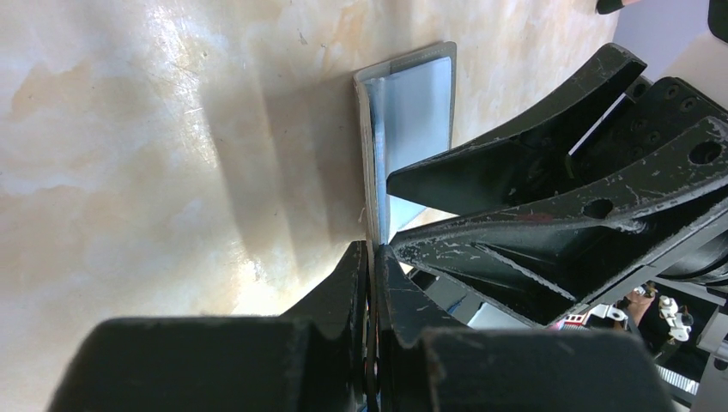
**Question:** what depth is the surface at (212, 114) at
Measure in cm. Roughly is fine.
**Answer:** Maybe 13 cm.

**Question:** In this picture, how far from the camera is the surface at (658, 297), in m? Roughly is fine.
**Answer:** Estimated at 1.17 m.

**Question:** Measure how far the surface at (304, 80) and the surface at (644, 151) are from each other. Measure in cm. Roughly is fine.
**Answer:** They're about 14 cm apart.

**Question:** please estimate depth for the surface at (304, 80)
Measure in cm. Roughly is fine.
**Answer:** Close to 16 cm.

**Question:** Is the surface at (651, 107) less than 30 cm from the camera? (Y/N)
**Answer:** Y

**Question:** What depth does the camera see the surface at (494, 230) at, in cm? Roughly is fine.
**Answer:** 14 cm from the camera.

